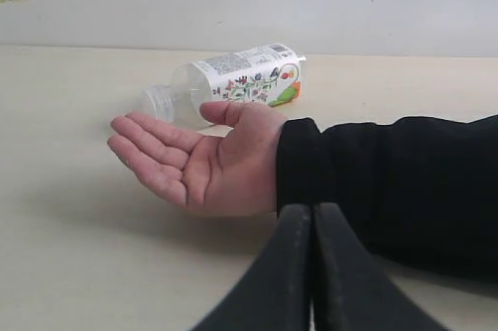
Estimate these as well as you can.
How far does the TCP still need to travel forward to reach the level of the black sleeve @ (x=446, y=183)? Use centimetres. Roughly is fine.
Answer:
16 cm
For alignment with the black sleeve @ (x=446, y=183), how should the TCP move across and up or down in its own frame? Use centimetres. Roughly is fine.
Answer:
9 cm to the right, then 7 cm down
